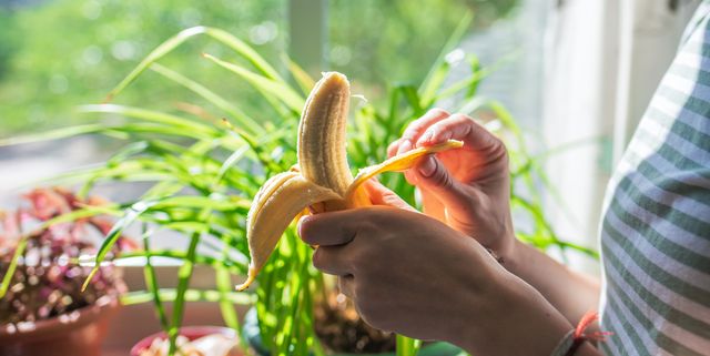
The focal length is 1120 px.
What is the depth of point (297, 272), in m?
0.99
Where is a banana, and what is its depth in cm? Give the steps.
Pixel: (316, 172)
Opposite edges: (236, 287), (350, 90)
Span in pixels = √((350 - 236)² + (287 - 90)²) = 228 px
True span ≈ 15.5 cm
Depth = focal length × true span / span in pixels = 1120 × 15.5 / 228 = 76.1 cm
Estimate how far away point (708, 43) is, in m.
0.88
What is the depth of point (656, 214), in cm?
84.9
